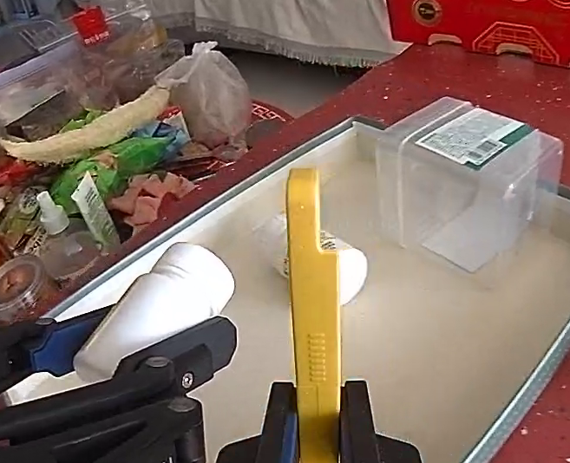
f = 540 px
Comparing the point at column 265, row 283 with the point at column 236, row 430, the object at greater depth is the point at column 265, row 283.
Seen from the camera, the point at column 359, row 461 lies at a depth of 0.086 m.
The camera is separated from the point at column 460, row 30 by 0.507 m.
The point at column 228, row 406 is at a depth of 0.239 m.
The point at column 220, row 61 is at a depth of 0.831 m.
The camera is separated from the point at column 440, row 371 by 0.229 m.
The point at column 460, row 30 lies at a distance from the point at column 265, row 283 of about 0.369 m.
